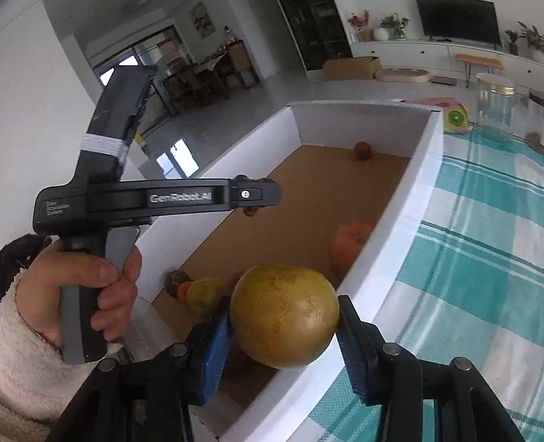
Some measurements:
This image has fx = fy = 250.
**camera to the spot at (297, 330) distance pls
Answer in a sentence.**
It's roughly 8.5 centimetres from the lens.

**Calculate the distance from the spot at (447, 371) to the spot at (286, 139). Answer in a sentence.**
It comes to 48.4 centimetres.

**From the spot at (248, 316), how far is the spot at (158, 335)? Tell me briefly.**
20.9 centimetres

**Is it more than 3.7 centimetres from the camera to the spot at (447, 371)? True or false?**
true

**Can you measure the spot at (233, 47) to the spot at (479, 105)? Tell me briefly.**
Best guess: 414.0 centimetres.

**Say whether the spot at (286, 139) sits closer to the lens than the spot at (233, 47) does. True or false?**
true

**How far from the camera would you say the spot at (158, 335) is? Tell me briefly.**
Around 23.8 centimetres.

